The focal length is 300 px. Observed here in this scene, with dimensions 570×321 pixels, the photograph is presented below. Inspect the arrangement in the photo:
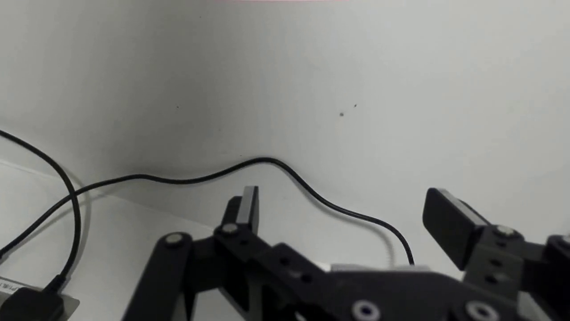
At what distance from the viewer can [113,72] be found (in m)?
0.377

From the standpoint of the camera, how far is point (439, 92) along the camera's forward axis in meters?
0.339

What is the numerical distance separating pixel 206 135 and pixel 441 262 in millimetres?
401

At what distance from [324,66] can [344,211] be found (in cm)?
19.4

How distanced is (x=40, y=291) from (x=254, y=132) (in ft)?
0.974

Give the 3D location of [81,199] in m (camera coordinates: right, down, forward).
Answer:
(-0.307, 0.060, 0.471)

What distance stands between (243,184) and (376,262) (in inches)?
9.82

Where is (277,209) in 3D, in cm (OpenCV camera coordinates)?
(-0.5, 7.4, 45.9)

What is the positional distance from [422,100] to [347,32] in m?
0.116

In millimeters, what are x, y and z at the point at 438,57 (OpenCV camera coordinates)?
(167, -108, 321)

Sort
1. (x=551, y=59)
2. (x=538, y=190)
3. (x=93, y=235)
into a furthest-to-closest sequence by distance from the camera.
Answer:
(x=93, y=235) > (x=538, y=190) > (x=551, y=59)

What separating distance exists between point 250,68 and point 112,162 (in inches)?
10.14

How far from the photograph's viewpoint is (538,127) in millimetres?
345

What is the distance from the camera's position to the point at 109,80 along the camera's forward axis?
0.383 metres

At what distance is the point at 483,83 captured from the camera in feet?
1.077

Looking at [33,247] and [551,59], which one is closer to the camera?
[551,59]

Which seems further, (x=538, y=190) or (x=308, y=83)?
(x=538, y=190)

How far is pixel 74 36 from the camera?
0.360 meters

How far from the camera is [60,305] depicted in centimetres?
33.3

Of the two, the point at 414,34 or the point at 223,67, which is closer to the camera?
the point at 414,34

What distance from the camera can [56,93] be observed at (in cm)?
40.3

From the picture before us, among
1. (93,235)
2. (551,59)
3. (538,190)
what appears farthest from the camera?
(93,235)

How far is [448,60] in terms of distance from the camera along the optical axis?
321mm
